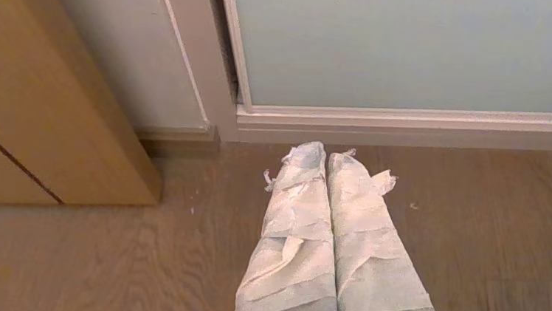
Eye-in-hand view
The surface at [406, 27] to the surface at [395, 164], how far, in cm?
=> 24.3 cm.
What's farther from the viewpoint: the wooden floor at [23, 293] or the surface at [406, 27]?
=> The wooden floor at [23, 293].
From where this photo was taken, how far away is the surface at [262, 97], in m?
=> 0.724 m.
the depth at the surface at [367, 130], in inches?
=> 29.9 in.
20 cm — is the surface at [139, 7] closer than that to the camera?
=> No.
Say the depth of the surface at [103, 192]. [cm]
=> 69.2 cm.
